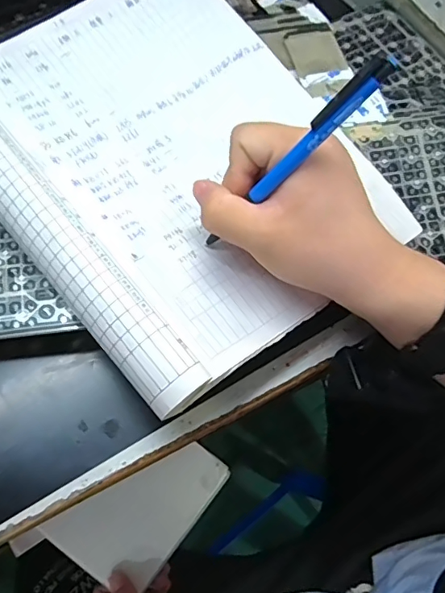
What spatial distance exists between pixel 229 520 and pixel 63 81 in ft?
3.18

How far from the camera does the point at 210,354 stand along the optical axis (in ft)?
0.93

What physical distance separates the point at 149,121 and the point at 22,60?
106 millimetres

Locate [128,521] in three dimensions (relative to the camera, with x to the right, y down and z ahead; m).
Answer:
(-0.088, 0.209, 0.447)

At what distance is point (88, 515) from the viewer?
0.44 meters

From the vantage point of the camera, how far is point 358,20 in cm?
48.0

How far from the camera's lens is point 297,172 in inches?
10.41

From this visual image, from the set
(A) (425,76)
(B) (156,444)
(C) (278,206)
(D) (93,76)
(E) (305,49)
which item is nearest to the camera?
(C) (278,206)

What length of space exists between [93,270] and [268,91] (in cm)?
19.4

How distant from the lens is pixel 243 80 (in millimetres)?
369

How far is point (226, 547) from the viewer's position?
3.455ft

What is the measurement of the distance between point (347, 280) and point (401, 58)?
295 millimetres

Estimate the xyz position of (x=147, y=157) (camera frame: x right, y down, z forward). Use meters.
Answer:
(-0.052, -0.094, 0.339)

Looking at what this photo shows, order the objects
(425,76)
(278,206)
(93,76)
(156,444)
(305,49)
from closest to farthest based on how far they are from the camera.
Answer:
(278,206) < (156,444) < (93,76) < (305,49) < (425,76)

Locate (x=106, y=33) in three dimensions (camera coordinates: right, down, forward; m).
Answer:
(-0.088, -0.197, 0.375)

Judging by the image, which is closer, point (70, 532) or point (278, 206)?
point (278, 206)

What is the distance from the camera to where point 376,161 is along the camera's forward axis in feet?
1.20

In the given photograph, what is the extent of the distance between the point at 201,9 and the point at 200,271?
216 mm

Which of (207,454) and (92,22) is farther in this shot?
(207,454)

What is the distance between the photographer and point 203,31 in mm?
380

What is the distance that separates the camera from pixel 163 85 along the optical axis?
36.6 cm

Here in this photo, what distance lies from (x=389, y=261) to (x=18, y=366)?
233mm
